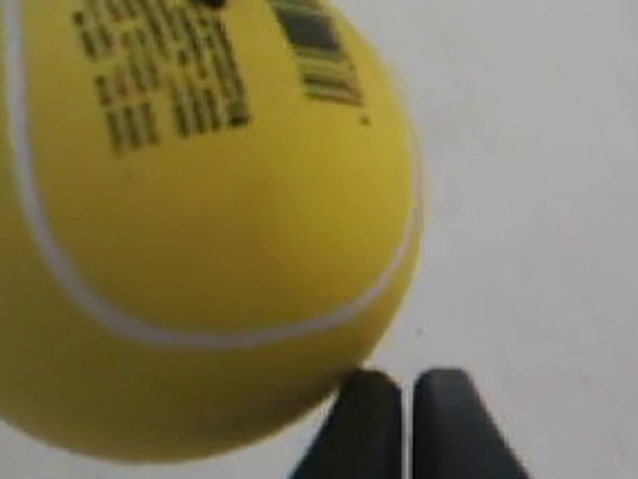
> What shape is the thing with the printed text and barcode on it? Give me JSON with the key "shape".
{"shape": "round"}
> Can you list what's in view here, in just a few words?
Yellow ball, dark gripper fingers, pale surface
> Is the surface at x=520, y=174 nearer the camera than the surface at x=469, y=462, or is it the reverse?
the surface at x=469, y=462
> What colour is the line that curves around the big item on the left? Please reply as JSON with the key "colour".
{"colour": "white"}
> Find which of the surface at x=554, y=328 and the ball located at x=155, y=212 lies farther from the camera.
the surface at x=554, y=328
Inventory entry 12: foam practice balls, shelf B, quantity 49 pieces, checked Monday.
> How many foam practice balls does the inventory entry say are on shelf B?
The entry lists 49 pieces on shelf B.
